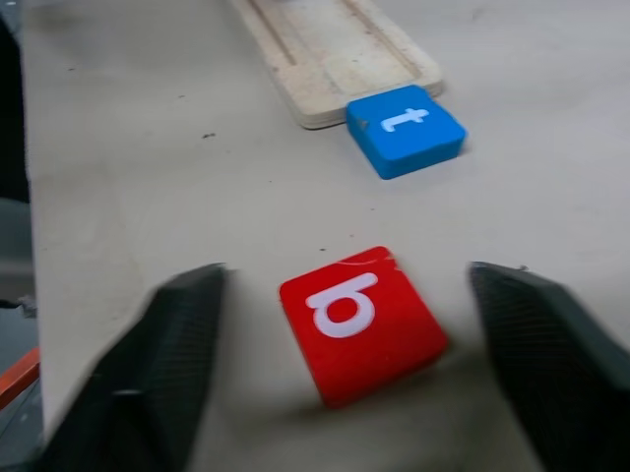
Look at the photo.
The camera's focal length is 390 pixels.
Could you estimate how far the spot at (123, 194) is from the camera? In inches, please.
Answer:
The spot at (123, 194) sits about 4.8 inches away.
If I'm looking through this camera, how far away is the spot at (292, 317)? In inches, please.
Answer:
The spot at (292, 317) sits about 3.7 inches away.
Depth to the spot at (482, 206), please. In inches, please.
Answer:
Somewhere near 4.5 inches.
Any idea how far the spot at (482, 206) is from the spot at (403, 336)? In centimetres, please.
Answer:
About 5.0 centimetres.
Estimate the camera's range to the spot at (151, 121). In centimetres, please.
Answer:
14.3 centimetres or so.
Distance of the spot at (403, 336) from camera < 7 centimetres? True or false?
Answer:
False
